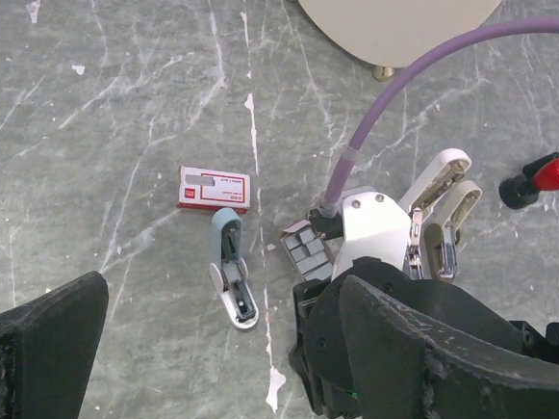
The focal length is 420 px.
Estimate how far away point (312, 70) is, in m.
0.497
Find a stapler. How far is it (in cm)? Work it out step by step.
Pixel: (226, 267)
Edges: (209, 273), (246, 267)
Size in pixels = √((246 − 209)² + (273 − 267)²) = 37 px
Physical size ≈ 3.4 cm
Depth = focal length × physical size / size in pixels = 420 × 3.4 / 37 = 38.6 cm
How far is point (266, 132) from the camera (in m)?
0.452
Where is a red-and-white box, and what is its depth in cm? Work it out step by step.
Pixel: (215, 190)
Edges: (179, 186), (249, 193)
Size in pixels = √((249 − 179)² + (193 − 186)²) = 70 px
Physical size ≈ 6.7 cm
Depth = focal length × physical size / size in pixels = 420 × 6.7 / 70 = 40.2 cm
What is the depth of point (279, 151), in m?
0.449
